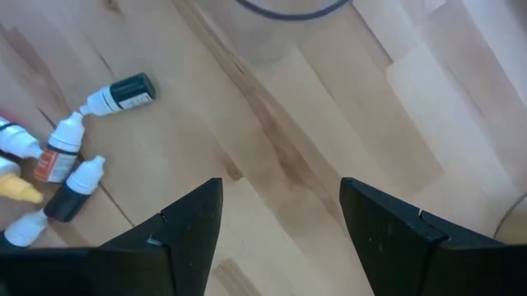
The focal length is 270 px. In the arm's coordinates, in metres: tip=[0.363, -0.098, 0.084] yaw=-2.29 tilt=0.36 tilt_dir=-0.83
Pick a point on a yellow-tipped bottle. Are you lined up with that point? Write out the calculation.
Yellow-tipped bottle: pixel (17, 189)
Where the gripper would land: (271, 171)
Gap right in the image ≈ -0.162 m
Gap up in the image ≈ -0.009 m
Image right, in the arm's axes = (cos(yaw), sin(yaw)) = (cos(-2.29), sin(-2.29)) = (-0.659, -0.752)
Image up, in the arm's axes = (-sin(yaw), cos(yaw)) = (0.752, -0.659)
Move = gap right × image right + gap up × image up = -0.162 × (-0.659, -0.752) + (-0.009) × (0.752, -0.659) = (0.100, 0.128) m
New position = tip + move = (0.363, -0.098) + (0.100, 0.128) = (0.463, 0.030) m
Distance to move = √(0.100² + 0.128²) = 0.162 m
Lined up (within 0.02 m)? 0.162 ≥ 0.02, so no
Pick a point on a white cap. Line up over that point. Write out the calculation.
White cap: pixel (83, 180)
Where the gripper would land: (271, 171)
Gap right in the image ≈ -0.126 m
Gap up in the image ≈ -0.004 m
Image right, in the arm's axes = (cos(yaw), sin(yaw)) = (cos(-2.29), sin(-2.29)) = (-0.659, -0.752)
Image up, in the arm's axes = (-sin(yaw), cos(yaw)) = (0.752, -0.659)
Move = gap right × image right + gap up × image up = -0.126 × (-0.659, -0.752) + (-0.004) × (0.752, -0.659) = (0.080, 0.097) m
New position = tip + move = (0.363, -0.098) + (0.080, 0.097) = (0.443, -0.001) m
Distance to move = √(0.080² + 0.097²) = 0.126 m
Lined up before moving (within 0.02 m)? 0.126 ≥ 0.02, so no
